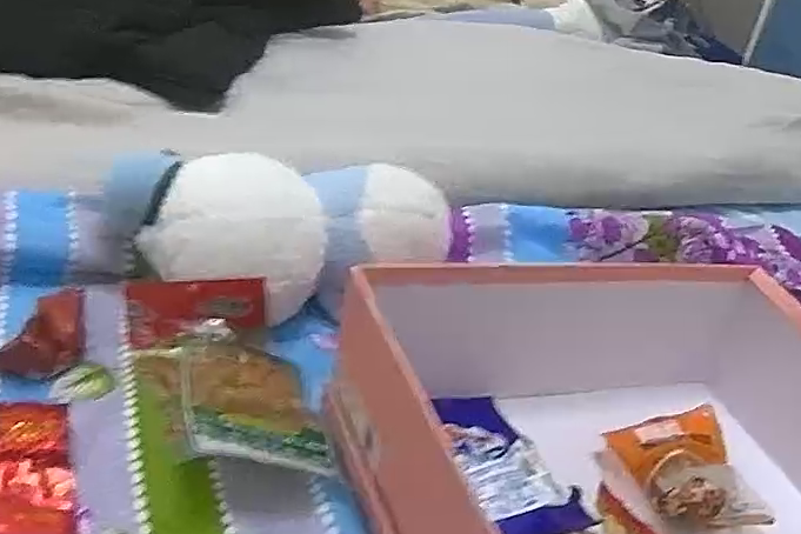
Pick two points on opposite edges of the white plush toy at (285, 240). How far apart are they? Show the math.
Physical size ≈ 25.3 cm
Opposite edges: (116, 226), (445, 254)
Apparent size = √((445 - 116)² + (254 - 226)²) = 330 px
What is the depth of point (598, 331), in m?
0.647
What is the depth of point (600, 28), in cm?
137.1
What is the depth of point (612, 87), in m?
1.087
